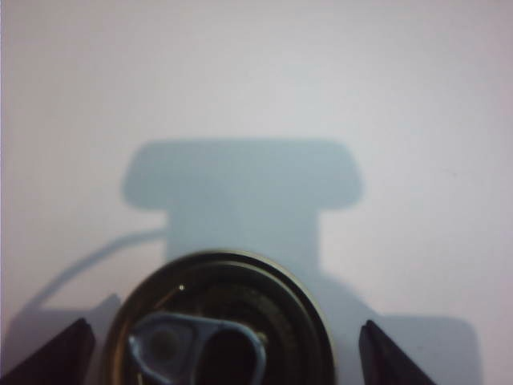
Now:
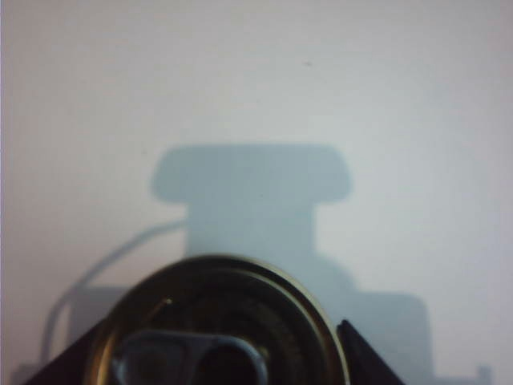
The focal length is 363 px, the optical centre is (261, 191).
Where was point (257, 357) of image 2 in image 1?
moved
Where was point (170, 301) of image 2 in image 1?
moved
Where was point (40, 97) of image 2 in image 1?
out of view
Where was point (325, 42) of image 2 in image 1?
out of view
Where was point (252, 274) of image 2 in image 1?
moved
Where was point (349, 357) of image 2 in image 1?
on the gripper
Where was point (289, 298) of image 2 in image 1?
moved
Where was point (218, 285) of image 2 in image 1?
moved
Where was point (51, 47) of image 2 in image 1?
out of view
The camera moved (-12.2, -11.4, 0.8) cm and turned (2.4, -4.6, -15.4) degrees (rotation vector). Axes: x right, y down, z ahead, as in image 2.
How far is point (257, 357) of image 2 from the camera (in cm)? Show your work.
In image 1: it moved, so can't triangulate
Estimated depth ≈ 10.5 cm
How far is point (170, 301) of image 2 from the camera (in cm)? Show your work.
In image 1: it moved, so can't triangulate
Estimated depth ≈ 10.9 cm
